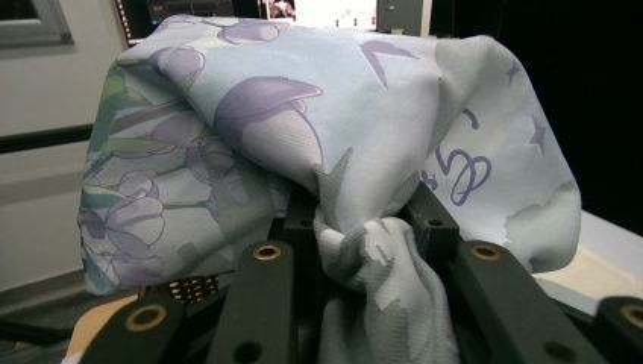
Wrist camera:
What distance separates the spot at (332, 270) from the spot at (423, 349)? In centimetres, please. 2.6
Range to the cloth at (319, 129)? In centimetres, please. 8.5
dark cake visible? no
